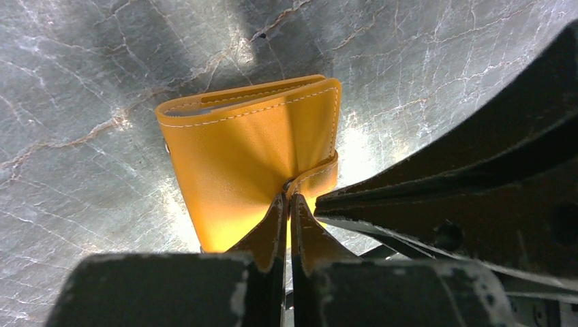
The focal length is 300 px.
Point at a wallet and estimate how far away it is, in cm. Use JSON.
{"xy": [249, 135], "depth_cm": 11.8}
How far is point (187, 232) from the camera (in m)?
0.163
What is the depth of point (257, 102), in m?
0.111
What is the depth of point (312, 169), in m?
0.148
